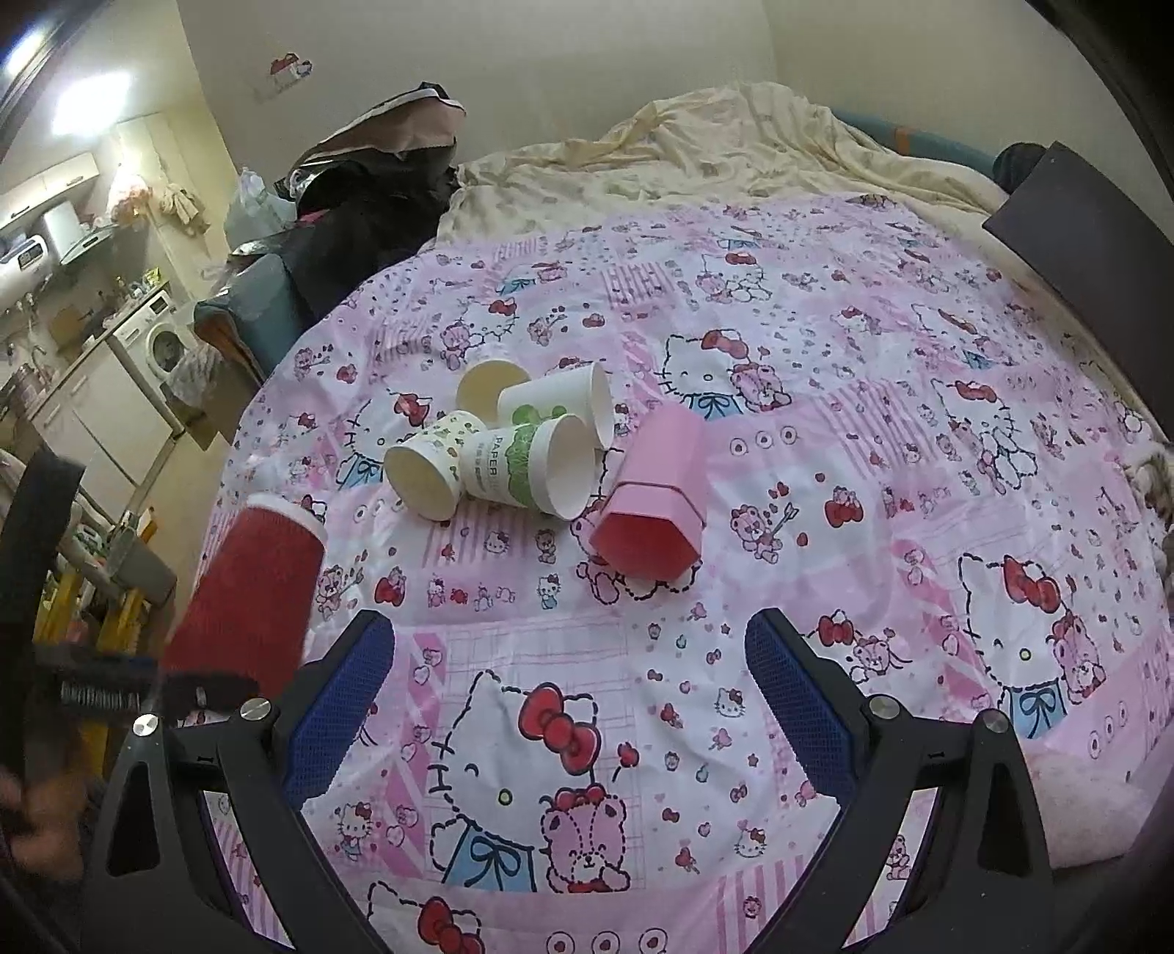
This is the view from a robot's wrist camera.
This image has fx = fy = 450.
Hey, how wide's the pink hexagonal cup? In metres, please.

0.057 metres.

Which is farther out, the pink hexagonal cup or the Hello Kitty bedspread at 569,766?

The pink hexagonal cup.

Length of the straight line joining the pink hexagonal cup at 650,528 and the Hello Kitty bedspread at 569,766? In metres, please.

0.140 metres.

